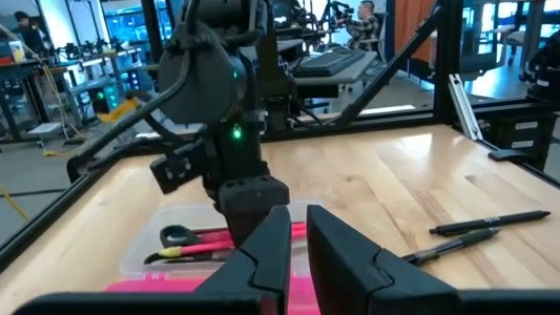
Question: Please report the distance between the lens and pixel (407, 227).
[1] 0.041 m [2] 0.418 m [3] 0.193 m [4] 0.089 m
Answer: 2

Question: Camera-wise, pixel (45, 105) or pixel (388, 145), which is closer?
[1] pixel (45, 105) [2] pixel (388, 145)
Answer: 2

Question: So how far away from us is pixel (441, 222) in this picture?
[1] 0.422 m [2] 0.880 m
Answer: 1

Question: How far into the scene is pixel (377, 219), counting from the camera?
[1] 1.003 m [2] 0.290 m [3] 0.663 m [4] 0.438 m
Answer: 4

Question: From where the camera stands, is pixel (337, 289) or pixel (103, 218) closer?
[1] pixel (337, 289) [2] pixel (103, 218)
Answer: 1

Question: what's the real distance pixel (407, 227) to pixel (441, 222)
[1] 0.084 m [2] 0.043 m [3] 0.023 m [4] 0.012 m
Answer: 2

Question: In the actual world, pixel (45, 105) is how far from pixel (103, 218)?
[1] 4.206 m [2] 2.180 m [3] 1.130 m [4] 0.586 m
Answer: 1

